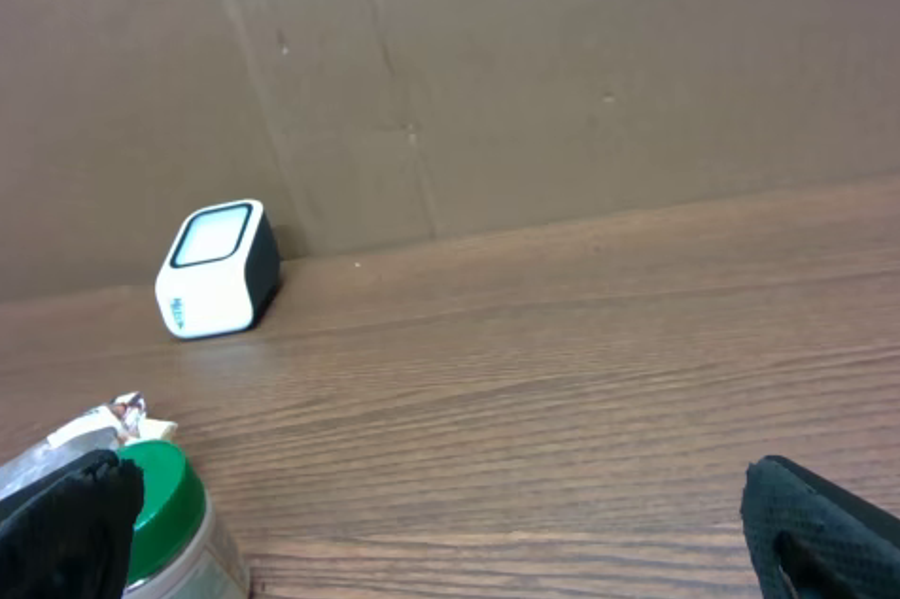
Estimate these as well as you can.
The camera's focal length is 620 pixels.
Measure how far the small bottle at (186, 562) is from the gripper's fingertips. Use meters. Leave out the unit.
0.22
